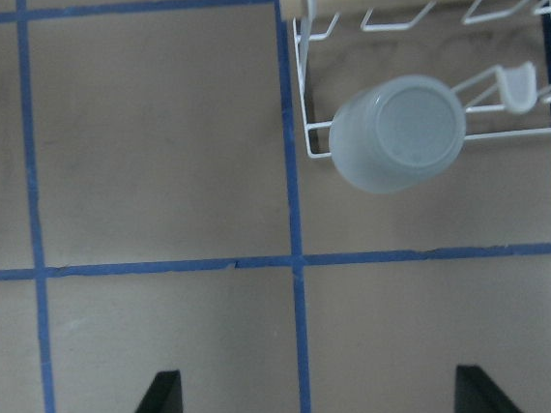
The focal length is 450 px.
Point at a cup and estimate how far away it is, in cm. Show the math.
Location: (400, 132)
Edge pixels: (378, 86), (418, 182)
Apparent size = √((418 - 378)² + (182 - 86)²) = 104 px
Actual size ≈ 6.0 cm
Depth = focal length · actual size / apparent size = 450 · 6.0 / 104 = 26.0 cm
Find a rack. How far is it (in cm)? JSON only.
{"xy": [304, 100], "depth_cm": 40.5}
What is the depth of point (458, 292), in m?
0.403
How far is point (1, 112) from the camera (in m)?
0.415
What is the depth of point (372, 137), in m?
0.256
